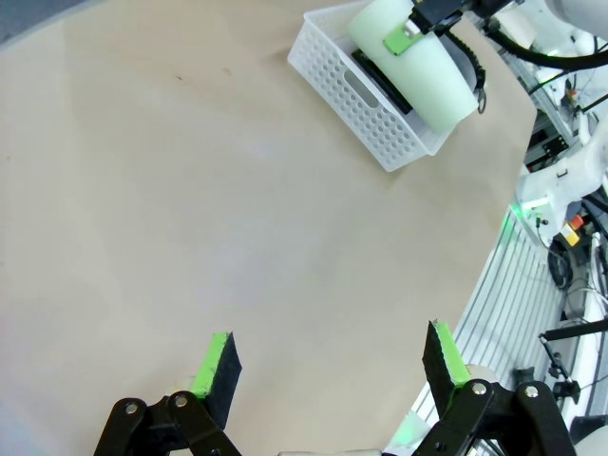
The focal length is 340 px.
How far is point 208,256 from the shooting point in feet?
0.952

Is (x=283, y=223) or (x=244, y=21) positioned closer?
(x=283, y=223)

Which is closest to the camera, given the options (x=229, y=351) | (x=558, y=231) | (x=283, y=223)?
(x=229, y=351)

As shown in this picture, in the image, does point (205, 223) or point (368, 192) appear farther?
point (368, 192)

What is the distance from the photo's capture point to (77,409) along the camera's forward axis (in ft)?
0.667

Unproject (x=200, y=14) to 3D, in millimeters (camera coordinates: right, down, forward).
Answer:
(-130, -276, 361)

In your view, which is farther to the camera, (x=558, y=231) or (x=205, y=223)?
(x=558, y=231)

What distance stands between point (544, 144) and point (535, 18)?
2.635ft

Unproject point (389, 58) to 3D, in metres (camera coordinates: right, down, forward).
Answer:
(0.093, -0.191, 0.337)

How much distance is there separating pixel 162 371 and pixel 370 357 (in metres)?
0.200

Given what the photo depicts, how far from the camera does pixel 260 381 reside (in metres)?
0.279

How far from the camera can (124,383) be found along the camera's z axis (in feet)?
0.750

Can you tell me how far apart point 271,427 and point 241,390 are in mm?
43

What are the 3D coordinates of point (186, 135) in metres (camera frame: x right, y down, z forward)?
(-0.113, -0.095, 0.311)

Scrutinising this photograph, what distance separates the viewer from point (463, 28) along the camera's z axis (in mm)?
714

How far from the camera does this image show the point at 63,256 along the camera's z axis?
0.763 feet

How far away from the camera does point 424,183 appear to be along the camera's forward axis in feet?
1.448

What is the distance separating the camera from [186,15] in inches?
13.81

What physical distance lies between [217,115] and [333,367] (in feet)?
0.903

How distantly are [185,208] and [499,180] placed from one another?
52.3 centimetres

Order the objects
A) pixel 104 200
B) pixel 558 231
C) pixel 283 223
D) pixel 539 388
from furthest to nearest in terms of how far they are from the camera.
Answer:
pixel 558 231 → pixel 283 223 → pixel 104 200 → pixel 539 388

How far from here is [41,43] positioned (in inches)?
10.13

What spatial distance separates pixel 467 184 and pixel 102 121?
495mm
